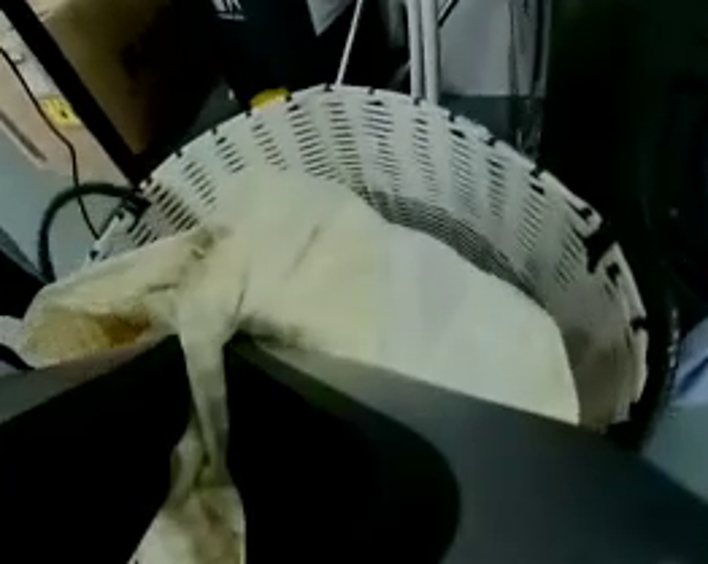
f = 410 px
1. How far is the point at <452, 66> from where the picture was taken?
29.8 in.
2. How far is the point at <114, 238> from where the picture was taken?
12.1 in.
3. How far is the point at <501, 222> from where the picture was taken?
13.4 in.
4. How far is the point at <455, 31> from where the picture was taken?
26.8 in.
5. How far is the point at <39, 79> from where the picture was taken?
22.1 in.
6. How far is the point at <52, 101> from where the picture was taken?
24.4 in.
